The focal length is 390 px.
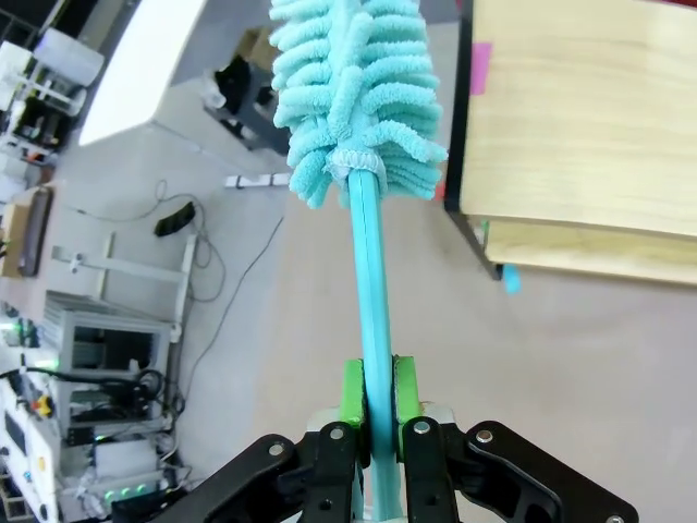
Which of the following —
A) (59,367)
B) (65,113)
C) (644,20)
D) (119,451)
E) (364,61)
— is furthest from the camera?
(65,113)

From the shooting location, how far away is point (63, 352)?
1.434m

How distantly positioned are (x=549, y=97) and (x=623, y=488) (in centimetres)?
54.3

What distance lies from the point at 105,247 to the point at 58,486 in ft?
6.159

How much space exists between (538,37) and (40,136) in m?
5.045

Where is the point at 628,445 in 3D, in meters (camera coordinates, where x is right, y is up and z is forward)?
(0.391, -0.241, 0.437)

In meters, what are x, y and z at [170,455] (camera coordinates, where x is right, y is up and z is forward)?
(-1.096, -1.042, 1.966)

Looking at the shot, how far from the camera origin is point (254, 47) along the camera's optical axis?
6.307ft

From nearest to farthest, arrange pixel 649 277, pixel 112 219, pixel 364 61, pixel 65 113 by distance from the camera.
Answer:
pixel 364 61 → pixel 649 277 → pixel 112 219 → pixel 65 113

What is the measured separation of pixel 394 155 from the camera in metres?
0.134

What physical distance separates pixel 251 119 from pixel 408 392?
176.9 centimetres

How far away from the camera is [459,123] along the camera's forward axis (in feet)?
0.848

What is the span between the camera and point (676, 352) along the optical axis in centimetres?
42.7

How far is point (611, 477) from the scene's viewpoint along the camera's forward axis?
1.440ft

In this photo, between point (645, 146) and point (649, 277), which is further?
point (649, 277)

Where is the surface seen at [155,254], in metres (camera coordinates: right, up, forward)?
(-1.278, 0.148, 2.264)

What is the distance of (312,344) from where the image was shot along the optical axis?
0.671m

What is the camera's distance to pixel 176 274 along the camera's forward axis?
2025 millimetres

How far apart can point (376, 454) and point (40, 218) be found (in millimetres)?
1721

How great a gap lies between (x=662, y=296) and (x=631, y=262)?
0.190m

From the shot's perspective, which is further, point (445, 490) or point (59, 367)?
point (59, 367)

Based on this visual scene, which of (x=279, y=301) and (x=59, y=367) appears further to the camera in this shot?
(x=59, y=367)

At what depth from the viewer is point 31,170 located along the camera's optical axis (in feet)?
11.288
